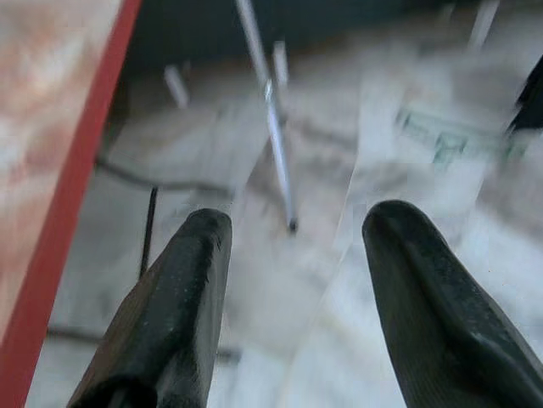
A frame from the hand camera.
**Depth to the spot at pixel column 266, row 203, please.
[A] 161 centimetres [B] 386 centimetres [C] 249 centimetres [D] 104 centimetres**
D

**If I'm looking through this camera, how far away is the spot at pixel column 505, row 197?
[A] 178 centimetres [B] 93 centimetres [C] 48 centimetres**
B

**How far into the scene is the spot at pixel column 170, row 280, counting from the camera?
[A] 3 centimetres [B] 6 centimetres**
B

**I'm wondering how far the spot at pixel column 254, row 314 is from the spot at pixel column 320, row 338.
[A] 17 centimetres [B] 37 centimetres**
A

**What's the distance between the spot at pixel column 170, row 280 and the spot at pixel column 266, row 203?
[A] 34 centimetres [B] 98 centimetres [C] 58 centimetres [D] 166 centimetres**
B

**How far off is the spot at pixel column 340, row 22 from whoever took this picture?
[A] 49 centimetres [B] 105 centimetres**
B

**Distance, the spot at pixel column 505, row 197 to the spot at pixel column 521, row 111?
[A] 135 centimetres [B] 22 centimetres [C] 41 centimetres [D] 74 centimetres**
B

